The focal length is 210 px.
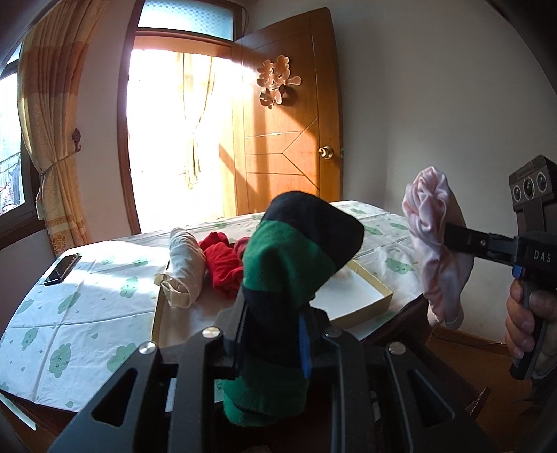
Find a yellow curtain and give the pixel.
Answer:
[49,139]

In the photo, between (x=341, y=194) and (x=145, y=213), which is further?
(x=145, y=213)

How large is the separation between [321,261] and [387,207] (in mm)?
1087

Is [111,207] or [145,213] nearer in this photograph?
[111,207]

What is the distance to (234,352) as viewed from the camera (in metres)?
0.074

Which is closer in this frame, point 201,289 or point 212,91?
point 201,289

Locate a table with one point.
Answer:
(87, 289)

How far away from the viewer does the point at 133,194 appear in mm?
989

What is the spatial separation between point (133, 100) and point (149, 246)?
2610 mm

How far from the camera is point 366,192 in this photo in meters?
1.037

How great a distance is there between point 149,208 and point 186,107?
1476 mm

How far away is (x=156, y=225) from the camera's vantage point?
2575 mm

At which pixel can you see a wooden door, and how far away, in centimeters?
(285, 139), 112.2 centimeters

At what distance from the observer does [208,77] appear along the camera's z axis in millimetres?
2369

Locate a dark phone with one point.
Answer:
[63, 268]

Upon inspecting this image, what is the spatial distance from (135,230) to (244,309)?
123.3 cm

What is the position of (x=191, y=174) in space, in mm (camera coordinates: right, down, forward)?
(-1126, -895, 2738)

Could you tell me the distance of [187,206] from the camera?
9.487 ft

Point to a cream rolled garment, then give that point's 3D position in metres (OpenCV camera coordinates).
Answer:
(185,268), at (-0.130, 0.044, 0.296)

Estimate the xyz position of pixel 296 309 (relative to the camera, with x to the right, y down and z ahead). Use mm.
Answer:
(11, 33, 96)

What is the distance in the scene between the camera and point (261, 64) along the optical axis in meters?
1.005

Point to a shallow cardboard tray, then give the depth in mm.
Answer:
[373,293], 291 mm

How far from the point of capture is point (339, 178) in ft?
3.340
